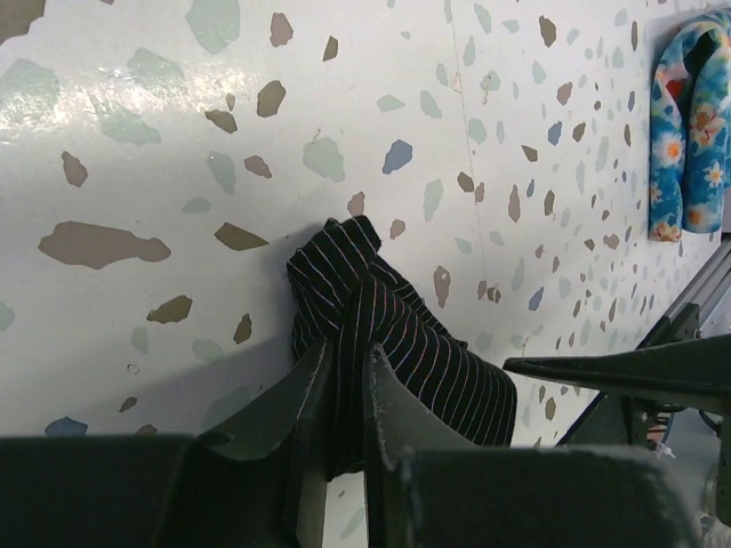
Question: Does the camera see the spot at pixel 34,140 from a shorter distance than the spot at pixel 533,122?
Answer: Yes

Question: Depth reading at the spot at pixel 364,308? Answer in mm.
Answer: 143mm

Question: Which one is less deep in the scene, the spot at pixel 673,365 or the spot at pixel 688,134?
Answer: The spot at pixel 673,365

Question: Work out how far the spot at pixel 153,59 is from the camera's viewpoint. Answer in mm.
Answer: 123mm

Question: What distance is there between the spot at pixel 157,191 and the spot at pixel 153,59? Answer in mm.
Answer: 36mm

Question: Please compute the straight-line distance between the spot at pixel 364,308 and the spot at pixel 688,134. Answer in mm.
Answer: 373mm

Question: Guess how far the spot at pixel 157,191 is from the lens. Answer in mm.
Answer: 128mm

